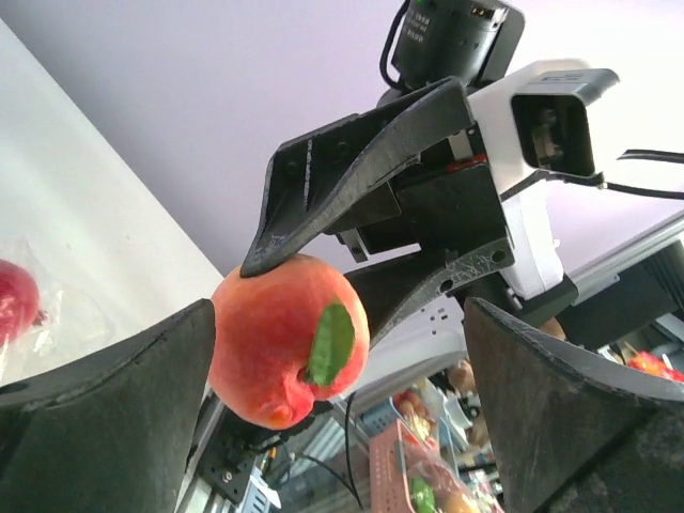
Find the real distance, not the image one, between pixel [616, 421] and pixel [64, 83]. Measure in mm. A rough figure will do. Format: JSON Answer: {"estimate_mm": 888}
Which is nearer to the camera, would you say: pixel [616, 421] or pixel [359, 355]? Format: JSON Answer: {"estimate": "pixel [616, 421]"}
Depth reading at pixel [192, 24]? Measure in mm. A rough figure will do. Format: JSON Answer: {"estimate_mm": 672}
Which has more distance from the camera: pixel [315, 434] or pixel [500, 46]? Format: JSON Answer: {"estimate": "pixel [315, 434]"}
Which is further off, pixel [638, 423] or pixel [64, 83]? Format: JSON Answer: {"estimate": "pixel [64, 83]"}
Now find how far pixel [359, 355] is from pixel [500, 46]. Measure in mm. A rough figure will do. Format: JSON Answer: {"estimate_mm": 210}
